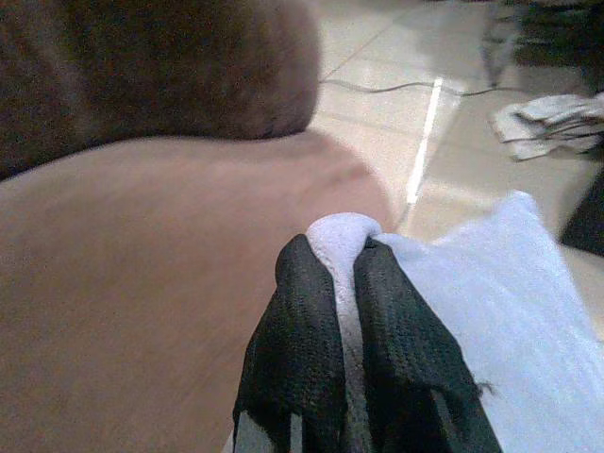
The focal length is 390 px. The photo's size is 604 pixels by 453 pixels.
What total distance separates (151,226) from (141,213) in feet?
0.096

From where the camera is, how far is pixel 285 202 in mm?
418

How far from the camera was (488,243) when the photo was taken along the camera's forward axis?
16.3 cm

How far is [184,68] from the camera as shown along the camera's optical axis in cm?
50.6

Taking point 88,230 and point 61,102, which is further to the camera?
point 61,102

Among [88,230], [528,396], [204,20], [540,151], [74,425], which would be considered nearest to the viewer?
[528,396]

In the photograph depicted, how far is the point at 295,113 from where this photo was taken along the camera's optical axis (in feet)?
1.792

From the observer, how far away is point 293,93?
1.716ft

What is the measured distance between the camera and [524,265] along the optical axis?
6.08 inches

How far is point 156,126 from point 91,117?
0.283ft

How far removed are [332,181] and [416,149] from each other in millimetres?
859

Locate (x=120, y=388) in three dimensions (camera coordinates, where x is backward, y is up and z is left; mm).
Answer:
(-264, -108, 127)

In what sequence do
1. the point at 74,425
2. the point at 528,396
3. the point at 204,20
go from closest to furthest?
1. the point at 528,396
2. the point at 74,425
3. the point at 204,20

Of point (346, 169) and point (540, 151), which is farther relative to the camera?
point (540, 151)

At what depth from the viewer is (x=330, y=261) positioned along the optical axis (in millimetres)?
83

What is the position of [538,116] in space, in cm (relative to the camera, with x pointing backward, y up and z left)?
(-121.8, 35.3, -72.4)

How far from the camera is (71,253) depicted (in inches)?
14.25

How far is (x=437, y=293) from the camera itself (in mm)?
122

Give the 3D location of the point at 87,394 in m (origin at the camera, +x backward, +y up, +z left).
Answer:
(-0.261, -0.111, 0.147)

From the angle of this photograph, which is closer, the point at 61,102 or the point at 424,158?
the point at 61,102

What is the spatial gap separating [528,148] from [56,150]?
1245mm

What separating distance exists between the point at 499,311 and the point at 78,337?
29.1 centimetres

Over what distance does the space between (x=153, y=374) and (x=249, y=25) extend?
15.45 inches
